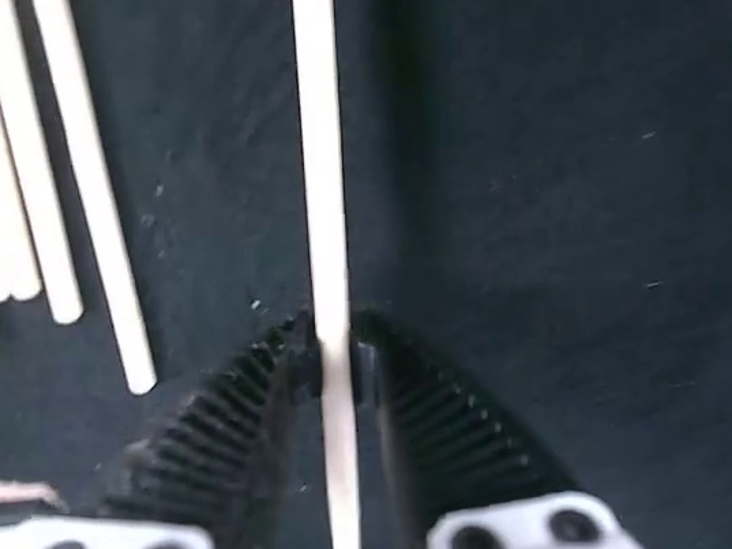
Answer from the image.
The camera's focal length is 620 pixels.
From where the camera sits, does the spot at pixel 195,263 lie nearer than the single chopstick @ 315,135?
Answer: Nope
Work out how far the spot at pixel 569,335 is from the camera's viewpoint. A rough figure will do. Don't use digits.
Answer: Fifteen centimetres
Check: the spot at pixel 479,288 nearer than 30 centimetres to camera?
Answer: Yep
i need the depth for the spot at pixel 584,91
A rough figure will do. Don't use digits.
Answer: Twelve centimetres
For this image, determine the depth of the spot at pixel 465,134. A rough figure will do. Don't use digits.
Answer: Thirteen centimetres
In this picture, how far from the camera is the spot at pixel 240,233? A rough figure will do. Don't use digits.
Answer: Fourteen centimetres
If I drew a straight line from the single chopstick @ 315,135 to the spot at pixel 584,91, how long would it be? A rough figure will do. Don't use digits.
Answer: Six centimetres
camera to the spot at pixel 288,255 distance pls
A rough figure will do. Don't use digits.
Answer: Fourteen centimetres
